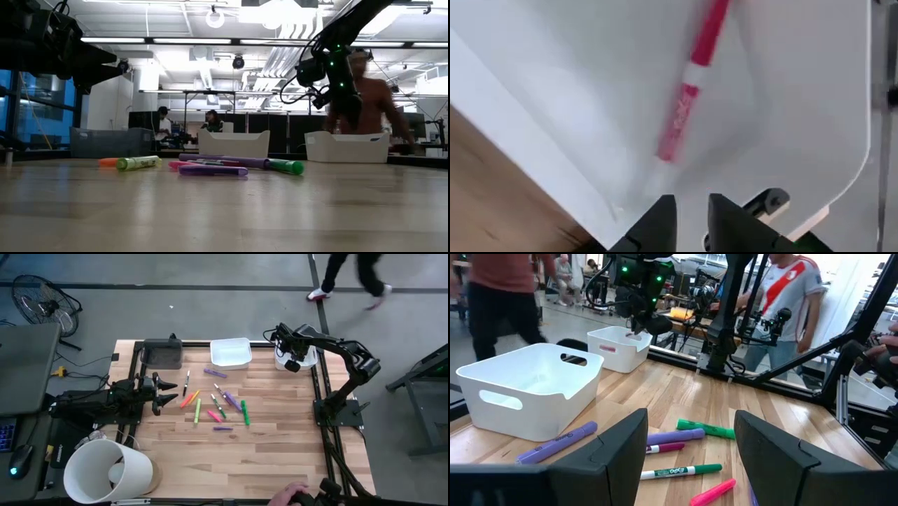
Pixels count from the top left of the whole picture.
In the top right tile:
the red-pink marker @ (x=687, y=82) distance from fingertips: 10 cm
